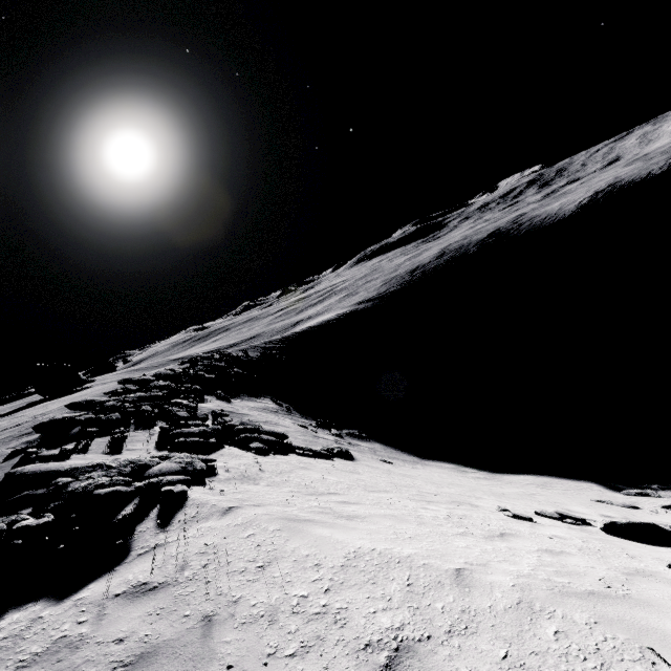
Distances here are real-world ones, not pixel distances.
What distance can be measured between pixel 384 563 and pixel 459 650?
1410mm

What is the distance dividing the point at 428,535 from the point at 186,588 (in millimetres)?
4051

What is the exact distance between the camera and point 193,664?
10.9 feet

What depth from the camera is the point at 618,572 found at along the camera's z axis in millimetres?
5102

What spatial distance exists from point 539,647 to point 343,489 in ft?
23.3

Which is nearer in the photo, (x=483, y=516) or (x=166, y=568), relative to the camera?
(x=166, y=568)

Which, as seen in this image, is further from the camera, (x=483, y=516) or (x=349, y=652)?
(x=483, y=516)

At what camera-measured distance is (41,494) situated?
6.57 m

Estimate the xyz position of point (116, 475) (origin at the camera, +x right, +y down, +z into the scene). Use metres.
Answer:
(-4.90, 3.14, 7.52)

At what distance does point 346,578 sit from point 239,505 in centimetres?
308

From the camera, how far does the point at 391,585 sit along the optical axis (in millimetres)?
4125

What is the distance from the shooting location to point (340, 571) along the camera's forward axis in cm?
444

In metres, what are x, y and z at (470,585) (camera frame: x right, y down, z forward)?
(1.62, 3.00, 4.02)

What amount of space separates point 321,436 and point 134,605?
55.2 ft

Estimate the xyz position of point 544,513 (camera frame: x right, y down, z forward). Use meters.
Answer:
(6.59, 5.60, 10.57)

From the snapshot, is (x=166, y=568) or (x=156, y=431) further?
(x=156, y=431)

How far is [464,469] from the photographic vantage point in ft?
69.2

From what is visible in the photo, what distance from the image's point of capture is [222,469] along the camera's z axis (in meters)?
10.0

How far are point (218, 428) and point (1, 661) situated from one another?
10.7 m

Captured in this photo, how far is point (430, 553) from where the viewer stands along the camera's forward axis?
4922 millimetres

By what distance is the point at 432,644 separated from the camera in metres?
3.32

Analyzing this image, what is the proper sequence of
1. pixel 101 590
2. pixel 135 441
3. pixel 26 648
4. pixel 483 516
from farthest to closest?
pixel 135 441
pixel 483 516
pixel 101 590
pixel 26 648

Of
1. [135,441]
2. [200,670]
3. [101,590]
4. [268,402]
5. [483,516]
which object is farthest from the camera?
[268,402]
